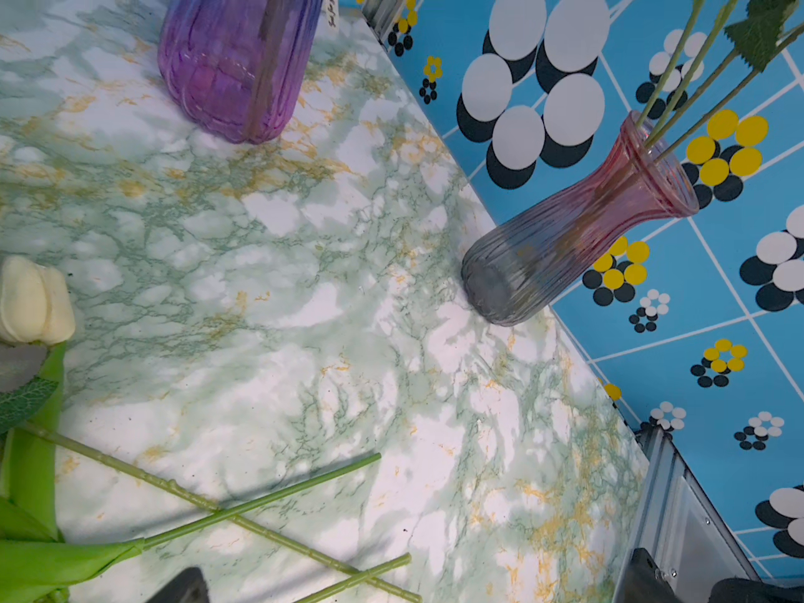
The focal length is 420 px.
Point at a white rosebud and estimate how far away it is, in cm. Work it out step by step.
Location: (29, 305)
Opposite edges: (28, 343), (29, 260)
Apparent span = √((29 − 28)² + (343 − 260)²) = 83 px
Real span ≈ 4.4 cm
Distance = focal length × real span / apparent span = 420 × 4.4 / 83 = 22.3 cm
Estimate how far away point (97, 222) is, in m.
0.281
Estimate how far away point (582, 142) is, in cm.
56.4
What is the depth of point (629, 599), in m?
0.091
